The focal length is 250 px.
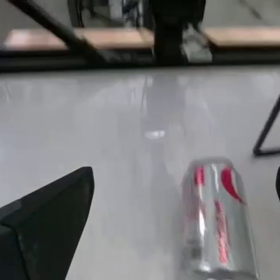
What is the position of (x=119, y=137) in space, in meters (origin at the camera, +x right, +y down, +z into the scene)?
(-0.030, -0.004, 0.380)

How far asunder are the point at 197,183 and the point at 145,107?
207 millimetres

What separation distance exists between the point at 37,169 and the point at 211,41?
0.434 meters

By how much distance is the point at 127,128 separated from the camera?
393 millimetres

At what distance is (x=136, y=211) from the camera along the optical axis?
0.295 m

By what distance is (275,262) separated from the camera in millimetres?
247

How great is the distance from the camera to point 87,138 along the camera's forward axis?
380mm

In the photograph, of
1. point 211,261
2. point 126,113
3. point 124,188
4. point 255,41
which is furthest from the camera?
point 255,41

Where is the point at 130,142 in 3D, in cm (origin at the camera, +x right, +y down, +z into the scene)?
(-1.3, 0.4, 37.2)

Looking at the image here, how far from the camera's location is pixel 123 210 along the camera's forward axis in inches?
11.65

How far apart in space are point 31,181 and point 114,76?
25.9cm

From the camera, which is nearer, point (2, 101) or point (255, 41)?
point (2, 101)

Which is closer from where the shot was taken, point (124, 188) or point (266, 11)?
point (124, 188)

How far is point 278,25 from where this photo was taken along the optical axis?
8.485 ft

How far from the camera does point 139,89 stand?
0.467 metres

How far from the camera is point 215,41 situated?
1.918 feet

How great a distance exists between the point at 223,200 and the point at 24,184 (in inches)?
9.48
